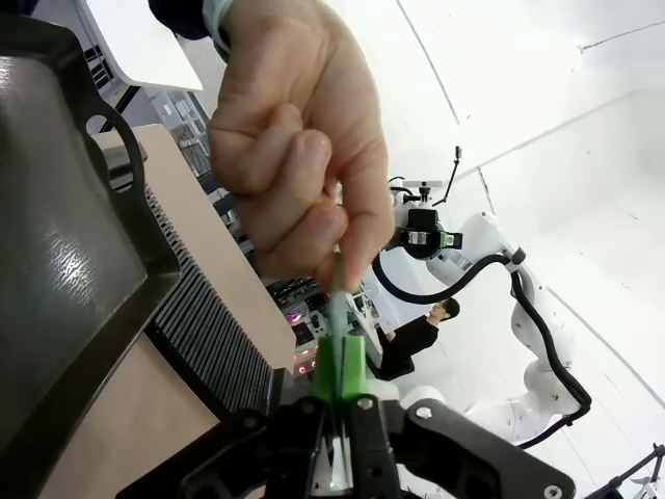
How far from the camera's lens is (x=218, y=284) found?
0.65 meters

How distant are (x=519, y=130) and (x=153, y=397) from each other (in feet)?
15.38

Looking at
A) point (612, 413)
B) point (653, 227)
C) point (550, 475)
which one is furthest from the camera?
point (653, 227)

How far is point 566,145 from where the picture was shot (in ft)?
13.40

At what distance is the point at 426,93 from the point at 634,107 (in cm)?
329.9

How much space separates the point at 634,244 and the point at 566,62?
238.4cm

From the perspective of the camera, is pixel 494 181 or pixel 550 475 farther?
pixel 494 181

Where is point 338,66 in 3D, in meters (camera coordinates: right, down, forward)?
(0.003, -0.093, 0.169)

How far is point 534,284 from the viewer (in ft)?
2.46

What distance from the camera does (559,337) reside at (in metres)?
0.70

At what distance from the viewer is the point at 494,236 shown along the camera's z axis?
75.5 centimetres

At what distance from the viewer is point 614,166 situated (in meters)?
4.21

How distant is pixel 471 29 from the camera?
3491 mm

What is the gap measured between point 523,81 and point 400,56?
5.029ft

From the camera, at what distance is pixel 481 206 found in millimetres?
4393

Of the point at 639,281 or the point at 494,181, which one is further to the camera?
the point at 494,181

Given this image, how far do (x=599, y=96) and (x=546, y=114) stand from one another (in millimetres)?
981

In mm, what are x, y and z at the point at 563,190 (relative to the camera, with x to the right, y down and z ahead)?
(3090, -858, 4340)

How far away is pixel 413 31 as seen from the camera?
11.542ft

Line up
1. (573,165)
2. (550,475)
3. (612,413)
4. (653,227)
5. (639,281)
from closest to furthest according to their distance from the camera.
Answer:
(550,475) < (612,413) < (639,281) < (653,227) < (573,165)

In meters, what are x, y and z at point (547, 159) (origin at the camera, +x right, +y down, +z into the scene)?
(2.730, -1.215, 4.161)

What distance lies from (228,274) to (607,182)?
5580 mm

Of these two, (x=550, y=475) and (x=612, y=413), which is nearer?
(x=550, y=475)
